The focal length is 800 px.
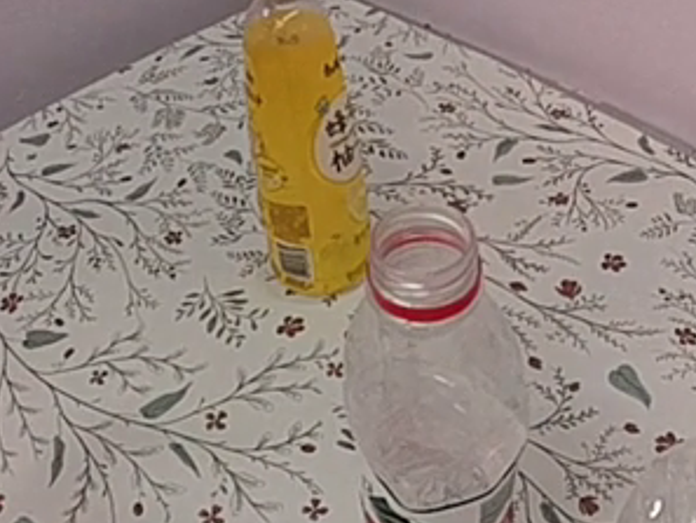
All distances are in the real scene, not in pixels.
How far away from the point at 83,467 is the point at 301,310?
0.166 m

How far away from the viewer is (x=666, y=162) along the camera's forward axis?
57.3 centimetres

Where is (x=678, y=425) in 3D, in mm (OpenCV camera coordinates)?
(183, 90, 410)

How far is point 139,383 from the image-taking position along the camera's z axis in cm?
46.9

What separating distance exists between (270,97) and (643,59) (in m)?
0.346

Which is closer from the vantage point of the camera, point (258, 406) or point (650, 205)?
point (258, 406)

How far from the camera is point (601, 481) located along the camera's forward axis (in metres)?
0.392

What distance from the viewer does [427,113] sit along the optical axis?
64.4 cm

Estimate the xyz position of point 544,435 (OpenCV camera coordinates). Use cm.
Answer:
(10.7, 9.4, 41.7)

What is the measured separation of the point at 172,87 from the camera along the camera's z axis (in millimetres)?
719

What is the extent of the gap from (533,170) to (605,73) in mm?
135

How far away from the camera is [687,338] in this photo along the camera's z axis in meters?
0.452

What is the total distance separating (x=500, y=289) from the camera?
0.497m

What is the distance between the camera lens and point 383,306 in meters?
0.218

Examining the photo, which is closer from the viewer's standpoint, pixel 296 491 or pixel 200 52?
pixel 296 491

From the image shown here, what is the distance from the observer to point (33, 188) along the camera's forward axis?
62.8 cm

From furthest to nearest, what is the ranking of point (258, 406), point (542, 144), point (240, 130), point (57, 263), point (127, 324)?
point (240, 130), point (542, 144), point (57, 263), point (127, 324), point (258, 406)

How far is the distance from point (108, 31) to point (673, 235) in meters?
0.593

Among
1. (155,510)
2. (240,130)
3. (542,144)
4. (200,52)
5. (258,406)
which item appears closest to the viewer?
(155,510)

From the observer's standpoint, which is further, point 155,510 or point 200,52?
point 200,52

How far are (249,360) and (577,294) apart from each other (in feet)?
0.679

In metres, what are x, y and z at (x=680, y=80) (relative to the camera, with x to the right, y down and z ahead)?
(0.262, -0.143, 0.583)

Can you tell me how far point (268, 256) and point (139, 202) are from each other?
0.127 metres
